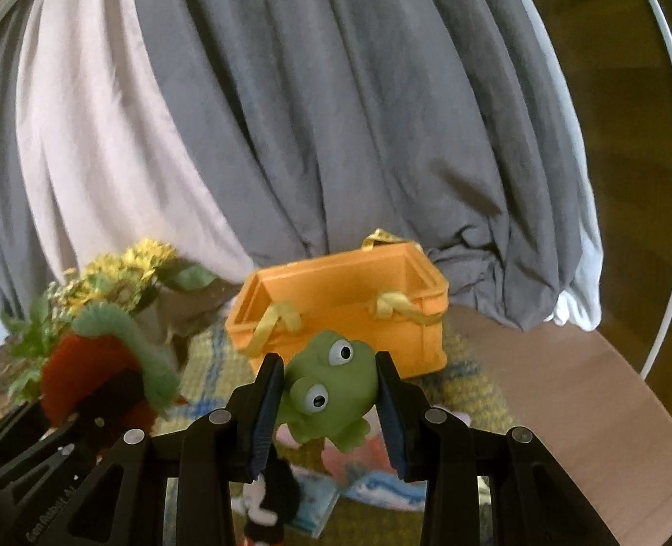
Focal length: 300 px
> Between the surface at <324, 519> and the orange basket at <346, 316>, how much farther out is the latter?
approx. 13.6 centimetres
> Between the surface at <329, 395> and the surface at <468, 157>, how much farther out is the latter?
approx. 30.6 centimetres
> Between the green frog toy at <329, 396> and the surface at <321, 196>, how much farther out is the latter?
approx. 43.1 centimetres
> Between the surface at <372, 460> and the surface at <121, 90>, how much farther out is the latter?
approx. 11.1 centimetres
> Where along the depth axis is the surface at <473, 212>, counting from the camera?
approx. 50.1 centimetres
